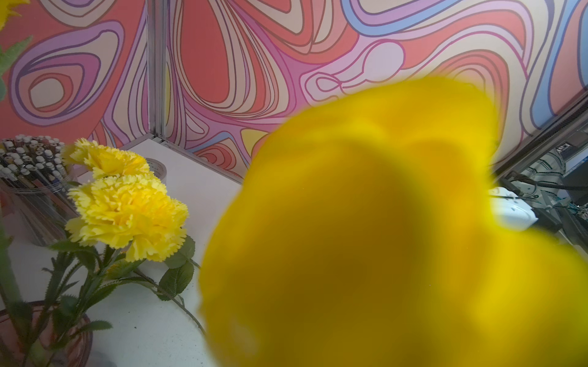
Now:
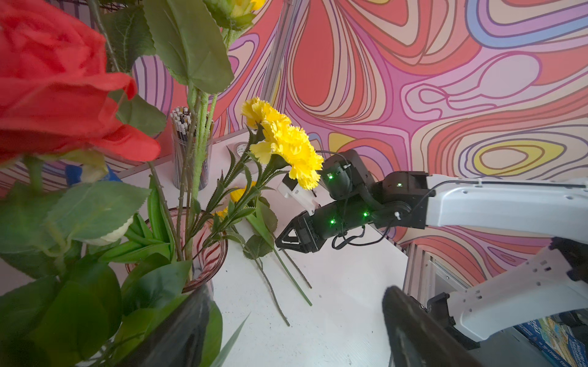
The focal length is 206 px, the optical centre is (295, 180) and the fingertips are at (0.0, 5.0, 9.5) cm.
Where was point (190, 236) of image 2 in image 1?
[30, 343]
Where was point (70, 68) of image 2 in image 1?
out of view
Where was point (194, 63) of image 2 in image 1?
out of view
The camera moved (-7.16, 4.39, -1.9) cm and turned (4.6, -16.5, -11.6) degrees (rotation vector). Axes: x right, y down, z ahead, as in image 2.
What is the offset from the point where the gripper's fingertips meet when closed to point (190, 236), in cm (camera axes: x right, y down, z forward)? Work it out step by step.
In image 1: (30, 343)
Lens distortion: small
Without the rotation = (30, 343) rotated by (-4.6, 16.5, 11.6) degrees = (119, 282)
Shift in x = 119 − 190 = -71 px
Pixels from centre = 119 − 295 = -176 px
Depth = (focal length × move right − pixels from centre × move ahead) ÷ shift = (206 × (-7.16) − (-176) × (-1.9)) ÷ (-71) = (-1474.96 − 334.4) ÷ (-71) = -1809.36 ÷ (-71) = 25.5 cm
Right of the camera ≈ -13.0 cm
Down from the camera ≈ 6.5 cm
From the fingertips = (right, down, depth) − fingertips = (-13.0, 6.5, 25.5) − (0.0, 5.0, 9.5) = (-13.0, 1.5, 16.0) cm
Would the fingertips close on that exact spot? no
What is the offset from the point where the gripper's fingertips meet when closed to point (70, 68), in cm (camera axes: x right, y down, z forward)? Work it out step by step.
In image 1: out of view, so can't triangulate
Depth ≈ 7.7 cm
Right of the camera ≈ -8.4 cm
Down from the camera ≈ -3.9 cm
From the fingertips = (right, down, depth) − fingertips = (-8.4, -3.9, 7.7) − (0.0, 5.0, 9.5) = (-8.4, -8.9, -1.8) cm
Would the fingertips close on that exact spot? no
